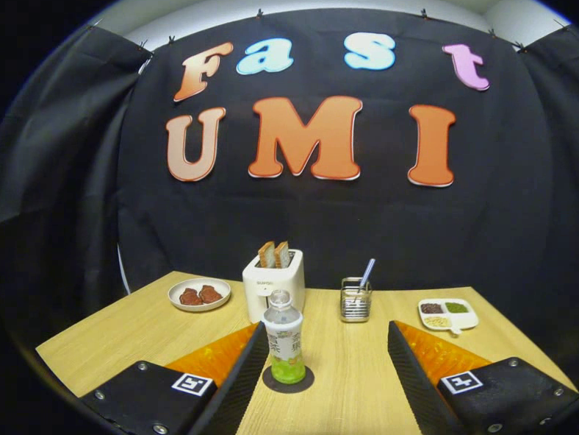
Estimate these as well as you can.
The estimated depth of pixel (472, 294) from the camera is 53 cm.
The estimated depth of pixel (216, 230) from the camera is 85 cm.
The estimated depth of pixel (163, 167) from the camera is 90 cm.
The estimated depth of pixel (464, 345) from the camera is 33 cm.
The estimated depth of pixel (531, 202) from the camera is 50 cm.
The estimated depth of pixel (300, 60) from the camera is 69 cm.
